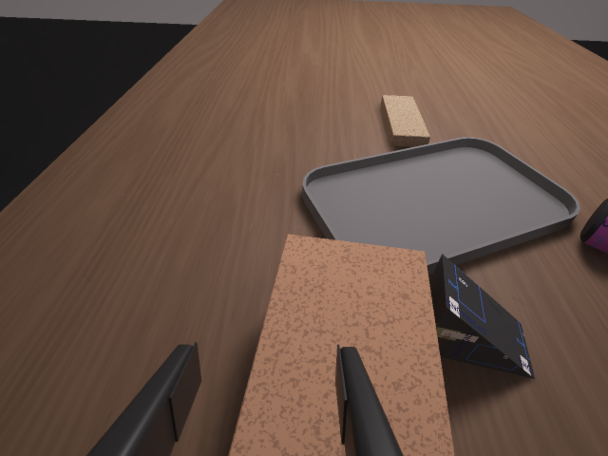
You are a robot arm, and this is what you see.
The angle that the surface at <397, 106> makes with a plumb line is 90 degrees.
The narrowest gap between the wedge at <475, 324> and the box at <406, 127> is 26.7 cm.
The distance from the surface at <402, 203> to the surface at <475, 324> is 18.5 cm.
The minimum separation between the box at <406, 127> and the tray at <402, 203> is 1.3 cm.
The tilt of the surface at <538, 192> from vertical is 89 degrees.
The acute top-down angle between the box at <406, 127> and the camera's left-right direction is 87 degrees.
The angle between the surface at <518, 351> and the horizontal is 38 degrees.
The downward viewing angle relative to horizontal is 44 degrees.
